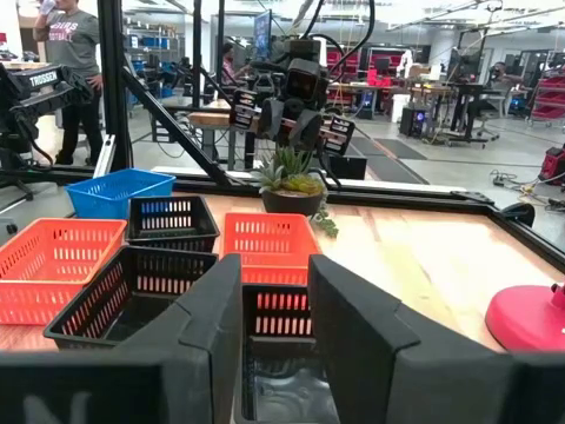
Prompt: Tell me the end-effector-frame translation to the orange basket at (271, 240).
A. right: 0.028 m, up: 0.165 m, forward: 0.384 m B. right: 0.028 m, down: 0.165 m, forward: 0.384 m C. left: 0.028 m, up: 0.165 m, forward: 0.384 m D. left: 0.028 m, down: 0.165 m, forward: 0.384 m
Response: B.

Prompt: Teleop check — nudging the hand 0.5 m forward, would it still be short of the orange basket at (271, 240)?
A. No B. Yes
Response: A.

